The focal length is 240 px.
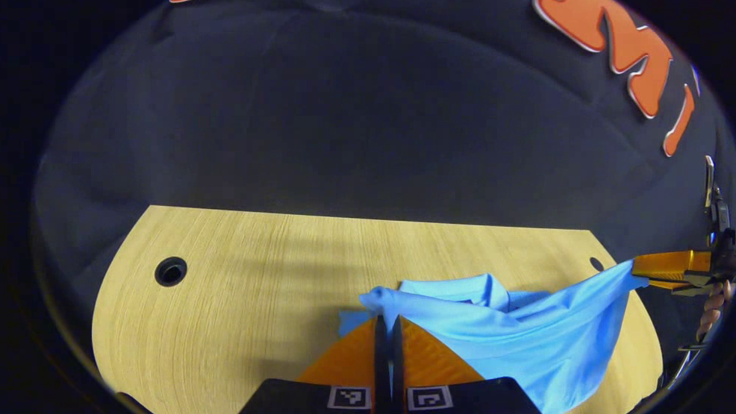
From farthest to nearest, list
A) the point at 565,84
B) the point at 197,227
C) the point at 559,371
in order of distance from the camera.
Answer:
the point at 197,227, the point at 565,84, the point at 559,371

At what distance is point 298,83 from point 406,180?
0.683 feet

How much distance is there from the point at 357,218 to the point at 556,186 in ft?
1.266

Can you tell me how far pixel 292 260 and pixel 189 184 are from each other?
21.9 cm

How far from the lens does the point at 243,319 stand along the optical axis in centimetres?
22.1

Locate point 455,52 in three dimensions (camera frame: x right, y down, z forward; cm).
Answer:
(9.0, -19.8, 19.9)

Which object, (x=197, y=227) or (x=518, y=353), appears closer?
(x=518, y=353)

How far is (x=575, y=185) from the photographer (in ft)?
1.164

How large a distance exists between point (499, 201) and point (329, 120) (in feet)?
1.036

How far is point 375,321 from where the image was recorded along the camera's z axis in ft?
0.434

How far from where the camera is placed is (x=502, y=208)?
0.391 m

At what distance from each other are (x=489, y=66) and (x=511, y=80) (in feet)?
0.125

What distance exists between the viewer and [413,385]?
0.066m

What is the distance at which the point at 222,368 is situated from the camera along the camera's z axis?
16.1 cm

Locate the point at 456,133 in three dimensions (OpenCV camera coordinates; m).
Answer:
(0.112, -0.111, 0.282)

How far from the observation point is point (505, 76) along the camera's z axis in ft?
0.704

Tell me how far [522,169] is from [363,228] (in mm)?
283

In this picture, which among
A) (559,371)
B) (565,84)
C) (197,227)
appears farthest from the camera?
(197,227)

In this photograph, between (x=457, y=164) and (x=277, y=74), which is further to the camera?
(x=457, y=164)

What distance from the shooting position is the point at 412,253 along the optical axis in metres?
0.353

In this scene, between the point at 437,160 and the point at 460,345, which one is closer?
the point at 460,345

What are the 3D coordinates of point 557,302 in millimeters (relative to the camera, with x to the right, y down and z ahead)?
(273, 154, 239)

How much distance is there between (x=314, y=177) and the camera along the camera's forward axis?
0.323 metres
